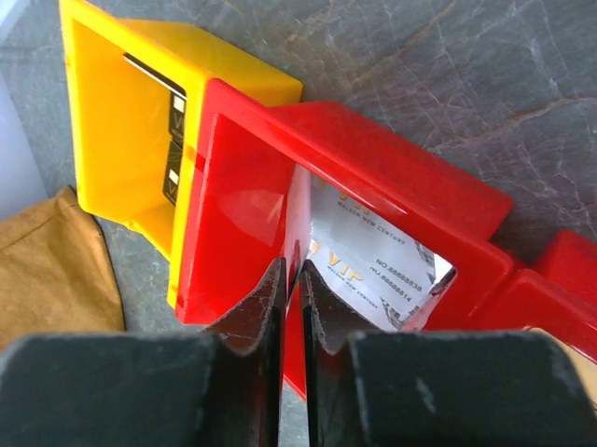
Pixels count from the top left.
Q1. Depth to pixel (307,303), please. Give it in centimeters.
A1. 9.8 centimeters

Q2. How far off is pixel (275,120) from whoever took this picture, in centimeters?
A2. 12.4 centimeters

Q3. depth check: pixel (489,404) beyond pixel (129,39)?
A3. no

Q4. Give the depth of pixel (127,242) relative to the camera. Give it in centimeters.
A4. 42.7 centimeters

Q5. What's the depth to pixel (36,375), in centimeters?
A5. 3.2 centimeters

Q6. How far does pixel (275,120) sit from pixel (167,414), in centimeters?
A6. 10.7 centimeters

Q7. Estimate the distance from the camera to pixel (167,414). Give it in centimeters.
A7. 3.0 centimeters

